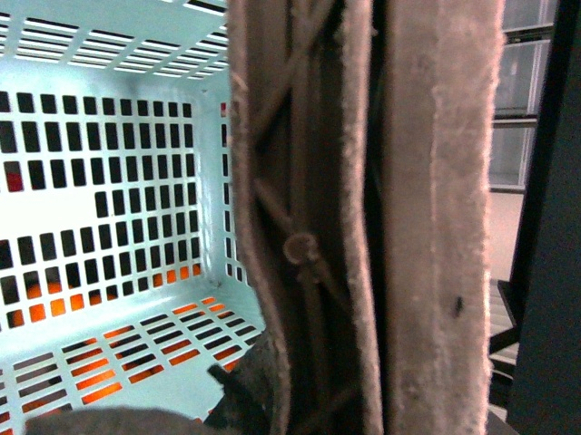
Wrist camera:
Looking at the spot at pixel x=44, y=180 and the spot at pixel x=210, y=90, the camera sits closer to the spot at pixel x=44, y=180.
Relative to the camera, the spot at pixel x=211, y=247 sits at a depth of 37 centimetres.
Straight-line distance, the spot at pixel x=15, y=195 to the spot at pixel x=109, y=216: 7 centimetres.
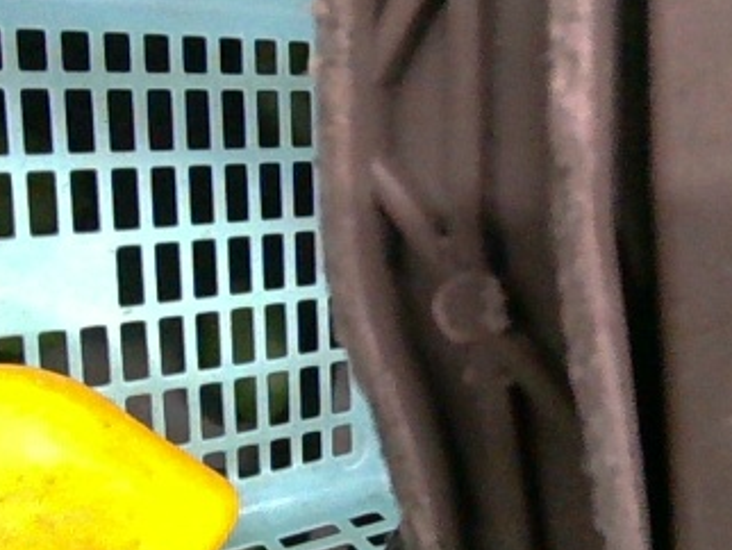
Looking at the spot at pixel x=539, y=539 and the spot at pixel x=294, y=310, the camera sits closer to the spot at pixel x=539, y=539.
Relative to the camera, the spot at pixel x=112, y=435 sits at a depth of 27 centimetres.
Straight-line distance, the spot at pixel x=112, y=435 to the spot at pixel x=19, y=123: 10 centimetres.
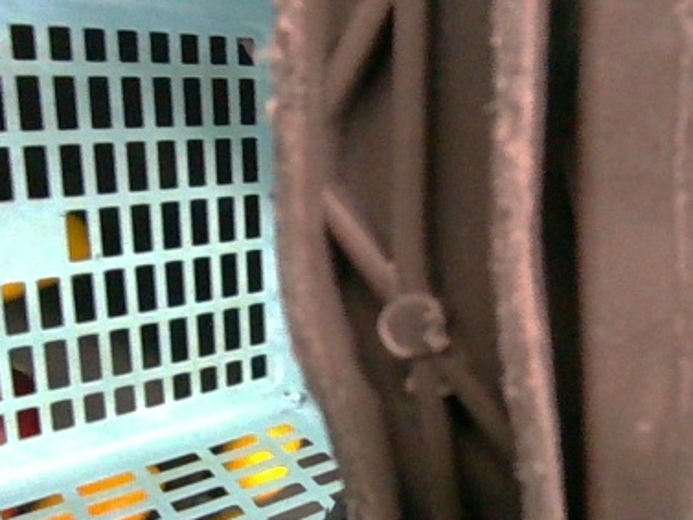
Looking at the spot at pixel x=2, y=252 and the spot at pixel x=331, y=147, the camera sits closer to the spot at pixel x=331, y=147.
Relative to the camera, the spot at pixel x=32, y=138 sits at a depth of 30 centimetres.
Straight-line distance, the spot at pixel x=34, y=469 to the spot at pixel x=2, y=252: 9 centimetres.
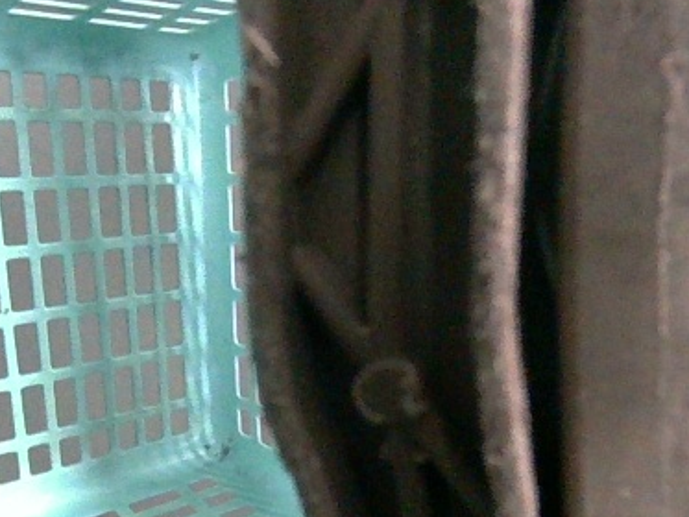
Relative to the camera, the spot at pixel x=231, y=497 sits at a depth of 35 centimetres.
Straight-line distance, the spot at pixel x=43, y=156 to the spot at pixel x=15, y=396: 10 centimetres.
